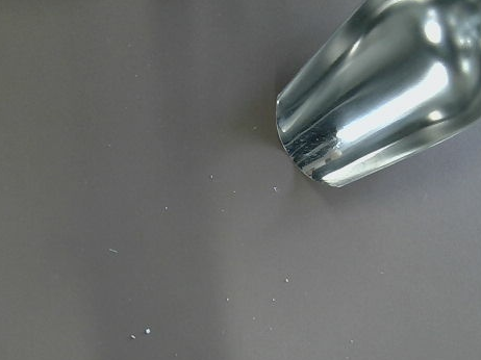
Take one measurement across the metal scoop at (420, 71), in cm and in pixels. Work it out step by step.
Physical size ~ 9.8 cm
Endpoints: (357, 10), (473, 122)
Apparent size = sqrt((473 - 357)**2 + (122 - 10)**2) = 161 px
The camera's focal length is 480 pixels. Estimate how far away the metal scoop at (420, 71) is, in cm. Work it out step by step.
Depth = focal length * physical size / apparent size = 480 * 9.8 / 161 = 29.2 cm
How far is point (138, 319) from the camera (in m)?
0.33
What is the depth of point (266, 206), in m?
0.33
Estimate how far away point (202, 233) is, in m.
0.33
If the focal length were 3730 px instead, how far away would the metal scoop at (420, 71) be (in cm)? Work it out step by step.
Depth = focal length * physical size / apparent size = 3730 * 9.8 / 161 = 227.0 cm
